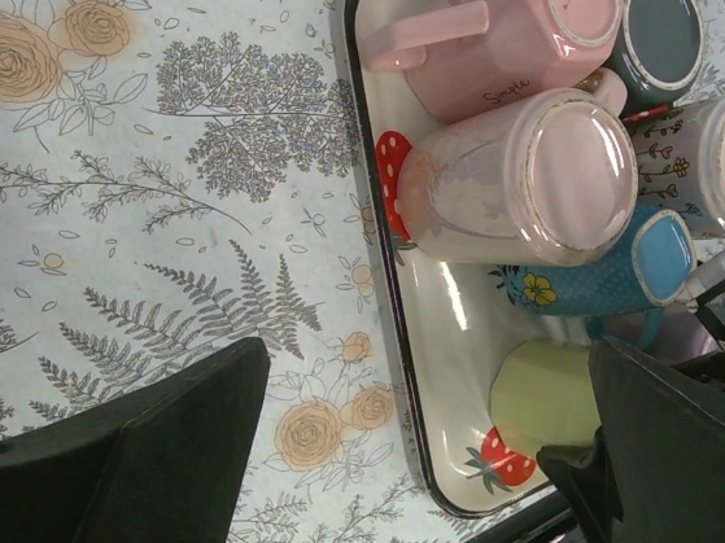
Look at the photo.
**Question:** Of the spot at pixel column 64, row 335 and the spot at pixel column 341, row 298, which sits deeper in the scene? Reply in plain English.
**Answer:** The spot at pixel column 341, row 298 is farther.

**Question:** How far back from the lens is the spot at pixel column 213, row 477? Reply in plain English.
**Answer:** The depth is 4.6 inches.

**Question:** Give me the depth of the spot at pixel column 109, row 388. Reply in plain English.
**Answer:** Roughly 11.6 inches.

